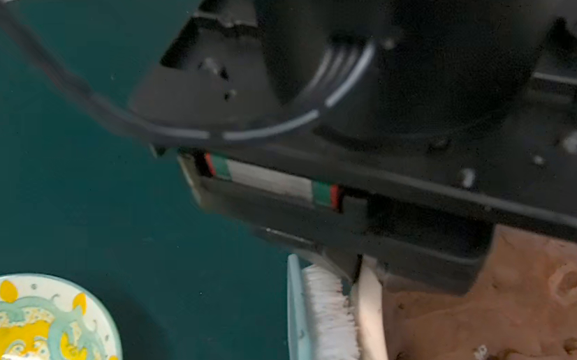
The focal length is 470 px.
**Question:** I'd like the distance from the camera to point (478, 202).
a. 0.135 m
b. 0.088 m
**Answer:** b. 0.088 m

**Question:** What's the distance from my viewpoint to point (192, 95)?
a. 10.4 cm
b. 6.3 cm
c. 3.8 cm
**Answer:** a. 10.4 cm

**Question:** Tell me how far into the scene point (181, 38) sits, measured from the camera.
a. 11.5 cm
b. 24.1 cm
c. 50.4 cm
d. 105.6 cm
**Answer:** a. 11.5 cm

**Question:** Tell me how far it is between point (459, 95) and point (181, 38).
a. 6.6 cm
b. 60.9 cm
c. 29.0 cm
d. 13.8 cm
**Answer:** a. 6.6 cm

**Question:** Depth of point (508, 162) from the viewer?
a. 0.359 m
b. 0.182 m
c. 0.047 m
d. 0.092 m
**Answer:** d. 0.092 m

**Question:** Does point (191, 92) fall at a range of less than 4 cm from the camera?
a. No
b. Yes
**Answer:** a. No

